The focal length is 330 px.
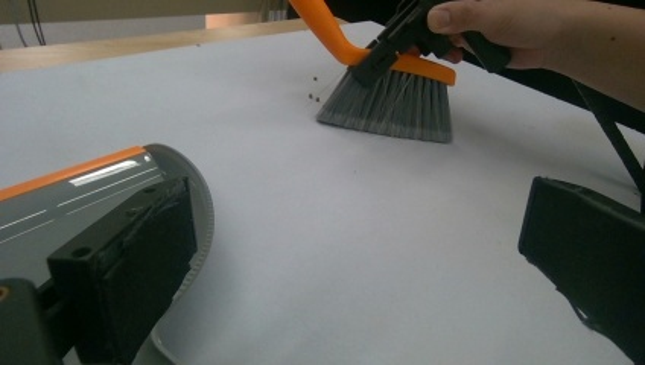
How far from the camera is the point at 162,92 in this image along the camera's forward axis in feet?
1.06

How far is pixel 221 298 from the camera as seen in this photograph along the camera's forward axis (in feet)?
0.57

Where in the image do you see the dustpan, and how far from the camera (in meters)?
[84,199], 0.201 meters

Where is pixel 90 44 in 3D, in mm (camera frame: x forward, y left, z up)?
(398, 282, 168)

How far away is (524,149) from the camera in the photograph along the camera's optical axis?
371 mm

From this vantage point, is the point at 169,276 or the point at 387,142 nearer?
the point at 169,276

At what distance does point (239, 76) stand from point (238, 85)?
0.080 feet

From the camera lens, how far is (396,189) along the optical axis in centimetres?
27.3

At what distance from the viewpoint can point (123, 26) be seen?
1329 mm

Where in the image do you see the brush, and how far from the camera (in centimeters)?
(388,107), 33.0 centimeters

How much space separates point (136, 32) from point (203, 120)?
1.40 meters

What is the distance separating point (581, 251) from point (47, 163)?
11.37 inches

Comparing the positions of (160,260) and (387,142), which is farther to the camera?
(387,142)

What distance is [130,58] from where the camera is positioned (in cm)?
37.0

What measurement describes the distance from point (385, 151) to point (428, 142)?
0.06m

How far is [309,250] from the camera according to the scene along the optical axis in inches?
8.24

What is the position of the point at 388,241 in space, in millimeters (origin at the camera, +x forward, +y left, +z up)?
(228, -46, -40)

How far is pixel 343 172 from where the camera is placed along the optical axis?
27.7 cm

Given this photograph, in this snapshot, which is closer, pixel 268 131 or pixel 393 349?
pixel 393 349
